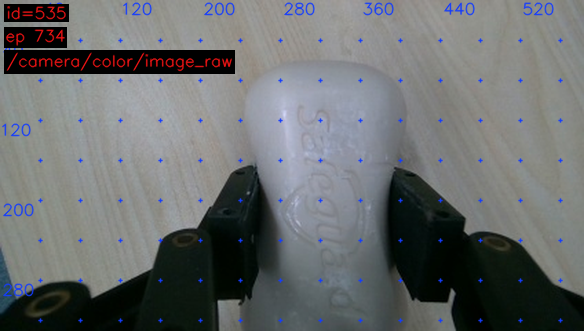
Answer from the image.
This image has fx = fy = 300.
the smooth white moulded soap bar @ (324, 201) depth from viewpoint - 73 millimeters
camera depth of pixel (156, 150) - 138 millimeters
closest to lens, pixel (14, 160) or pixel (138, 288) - pixel (138, 288)
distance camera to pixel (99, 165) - 137 millimeters
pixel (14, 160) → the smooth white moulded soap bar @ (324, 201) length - 150 millimeters
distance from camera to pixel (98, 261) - 134 millimeters
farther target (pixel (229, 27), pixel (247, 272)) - pixel (229, 27)
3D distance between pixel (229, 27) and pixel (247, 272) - 118 millimeters
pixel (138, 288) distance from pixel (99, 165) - 97 millimeters
